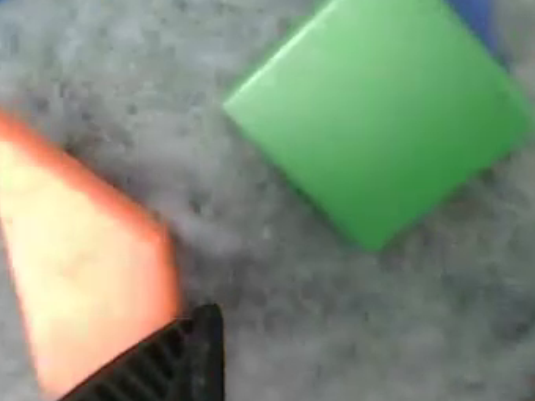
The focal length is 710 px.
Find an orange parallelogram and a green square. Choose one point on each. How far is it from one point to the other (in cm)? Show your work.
Orange parallelogram: pixel (92, 257), depth: about 11.6 cm
Green square: pixel (381, 106), depth: about 10.8 cm
Offset in the image plane: about 5.2 cm
Depth offset = 11.6 - 10.8 = 0.8 cm
Straight-line distance = sqrt(offset in the image plane^2 + depth offset^2) = sqrt(5.2^2 + 0.8^2) = 5.3 cm
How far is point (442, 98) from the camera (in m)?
0.11
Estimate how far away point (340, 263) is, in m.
0.13
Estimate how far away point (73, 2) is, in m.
0.12
